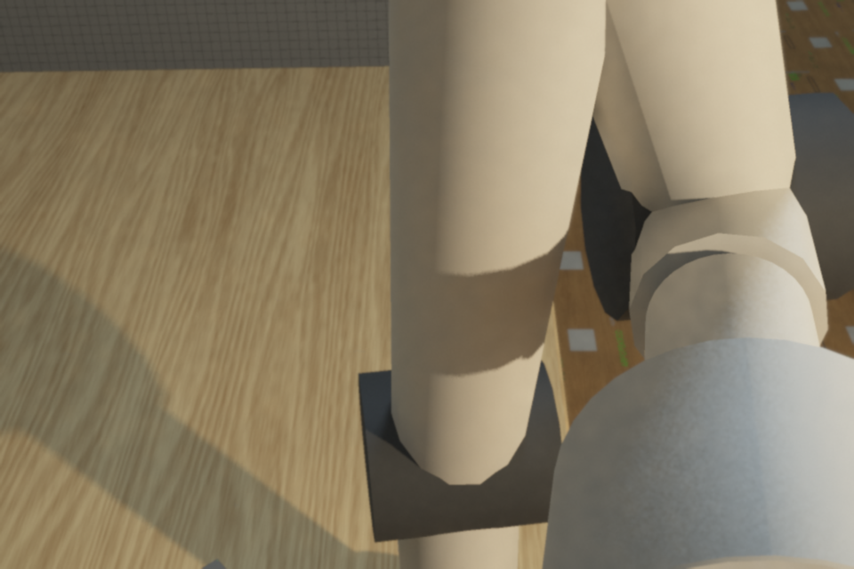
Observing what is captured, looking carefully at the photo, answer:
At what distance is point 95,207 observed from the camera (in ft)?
2.962

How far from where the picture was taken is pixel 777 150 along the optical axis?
306 millimetres

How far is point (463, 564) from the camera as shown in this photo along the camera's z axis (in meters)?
0.453

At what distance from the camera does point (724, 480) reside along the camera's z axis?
183 millimetres

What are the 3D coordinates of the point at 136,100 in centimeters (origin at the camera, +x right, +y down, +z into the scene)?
(-26.7, -16.9, 105.2)

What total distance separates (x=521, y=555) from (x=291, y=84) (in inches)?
23.53

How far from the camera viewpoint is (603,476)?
20.3cm

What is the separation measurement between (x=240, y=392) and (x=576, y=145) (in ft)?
1.572

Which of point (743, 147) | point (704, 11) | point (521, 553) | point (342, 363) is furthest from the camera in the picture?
point (342, 363)

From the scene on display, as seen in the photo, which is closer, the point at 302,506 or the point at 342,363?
the point at 302,506

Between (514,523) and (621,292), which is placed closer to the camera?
(621,292)

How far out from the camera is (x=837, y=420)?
0.197m

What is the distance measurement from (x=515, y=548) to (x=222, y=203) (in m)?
0.504

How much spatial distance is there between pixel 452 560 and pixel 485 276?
0.603 feet

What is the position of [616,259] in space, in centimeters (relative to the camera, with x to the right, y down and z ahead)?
(5.8, -0.8, 34.8)

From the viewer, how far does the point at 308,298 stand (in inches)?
31.45

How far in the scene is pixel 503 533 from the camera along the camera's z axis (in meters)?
0.454

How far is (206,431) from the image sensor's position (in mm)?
692

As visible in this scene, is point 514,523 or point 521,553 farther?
point 521,553

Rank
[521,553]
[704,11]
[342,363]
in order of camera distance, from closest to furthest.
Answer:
[704,11]
[521,553]
[342,363]

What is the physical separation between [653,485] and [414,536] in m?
0.258

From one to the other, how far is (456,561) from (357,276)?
39.0 cm

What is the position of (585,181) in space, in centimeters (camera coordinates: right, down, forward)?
(5.2, -3.4, 37.8)
